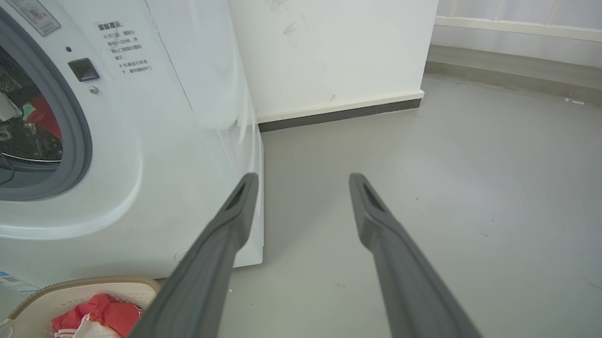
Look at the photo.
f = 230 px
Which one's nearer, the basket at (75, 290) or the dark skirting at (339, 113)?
the basket
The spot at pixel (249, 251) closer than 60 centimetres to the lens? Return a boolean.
true
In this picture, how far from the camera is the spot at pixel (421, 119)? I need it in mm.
938 millimetres
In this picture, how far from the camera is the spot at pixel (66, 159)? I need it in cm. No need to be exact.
31 centimetres
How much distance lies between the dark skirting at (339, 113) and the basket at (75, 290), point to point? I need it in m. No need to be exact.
0.93 metres
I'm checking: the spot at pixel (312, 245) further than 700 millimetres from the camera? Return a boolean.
false
